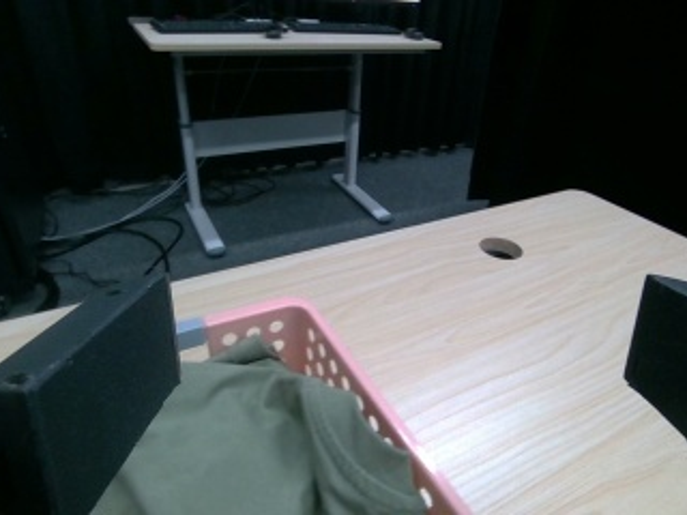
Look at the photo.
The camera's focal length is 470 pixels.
### Locate the garment with one point. Write N/A for anything that's not in the picture.
(260, 451)

